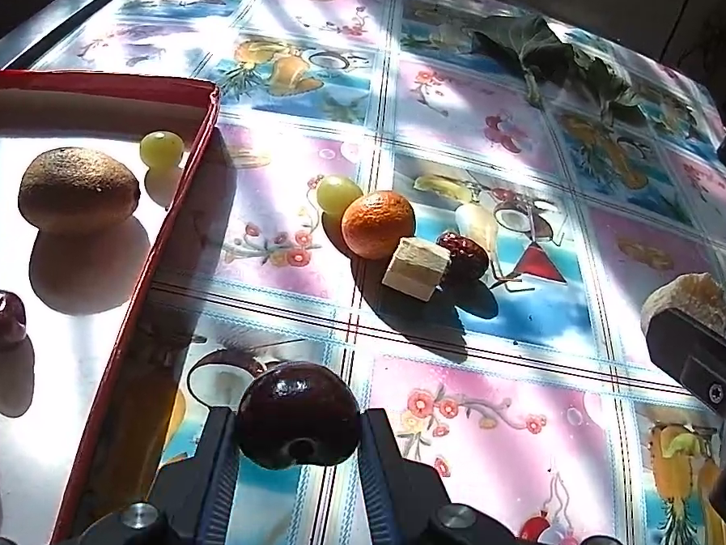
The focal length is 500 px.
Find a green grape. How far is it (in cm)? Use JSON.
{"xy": [163, 148], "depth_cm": 26.4}
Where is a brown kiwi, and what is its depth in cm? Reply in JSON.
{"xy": [79, 191], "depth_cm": 21.7}
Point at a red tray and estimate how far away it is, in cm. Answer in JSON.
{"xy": [134, 304], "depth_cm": 18.9}
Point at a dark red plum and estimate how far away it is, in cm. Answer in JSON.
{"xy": [298, 414], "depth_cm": 11.5}
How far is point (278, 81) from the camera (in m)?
0.36
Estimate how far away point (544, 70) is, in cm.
43.4
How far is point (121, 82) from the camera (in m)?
0.30
